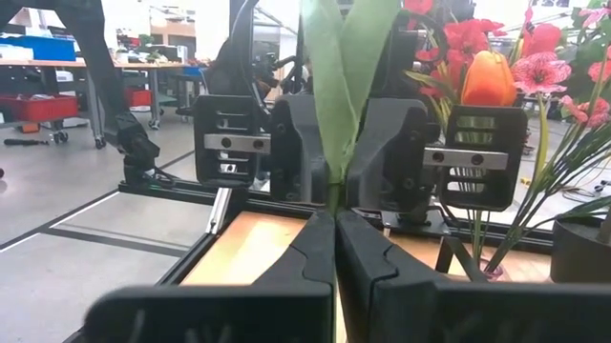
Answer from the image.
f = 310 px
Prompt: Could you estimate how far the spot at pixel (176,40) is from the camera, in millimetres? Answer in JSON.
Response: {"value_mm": 4263}

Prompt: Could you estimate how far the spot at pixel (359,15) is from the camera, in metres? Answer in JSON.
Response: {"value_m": 0.124}

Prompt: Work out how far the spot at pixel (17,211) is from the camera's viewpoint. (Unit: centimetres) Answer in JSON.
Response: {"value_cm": 208.2}

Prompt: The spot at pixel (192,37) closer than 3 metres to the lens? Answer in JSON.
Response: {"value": false}

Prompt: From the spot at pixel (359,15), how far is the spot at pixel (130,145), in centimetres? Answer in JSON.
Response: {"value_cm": 65.4}

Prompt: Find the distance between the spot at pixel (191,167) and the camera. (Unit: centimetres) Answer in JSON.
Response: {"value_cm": 301.2}

